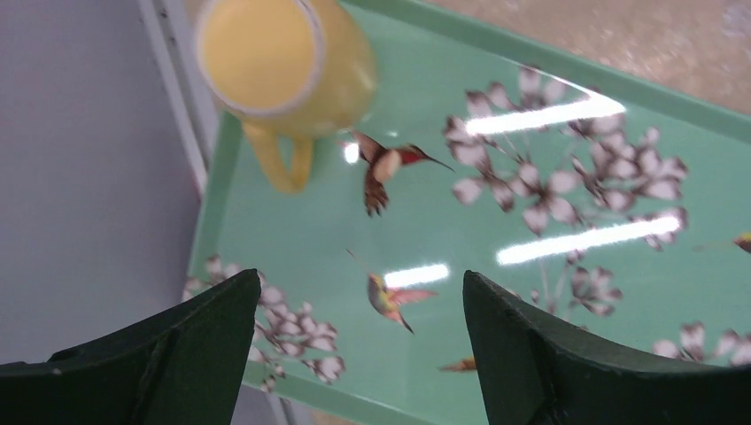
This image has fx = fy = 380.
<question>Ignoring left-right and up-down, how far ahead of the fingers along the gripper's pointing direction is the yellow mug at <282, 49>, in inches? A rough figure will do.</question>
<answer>approximately 3 inches</answer>
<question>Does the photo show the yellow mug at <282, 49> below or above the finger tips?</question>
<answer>above</answer>
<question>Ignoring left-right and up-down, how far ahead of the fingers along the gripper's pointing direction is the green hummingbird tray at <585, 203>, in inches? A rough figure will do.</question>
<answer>approximately 4 inches</answer>
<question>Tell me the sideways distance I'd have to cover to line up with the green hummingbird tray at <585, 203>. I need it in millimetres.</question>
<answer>right by 149 millimetres</answer>
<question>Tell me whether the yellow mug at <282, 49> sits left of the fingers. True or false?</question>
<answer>true</answer>
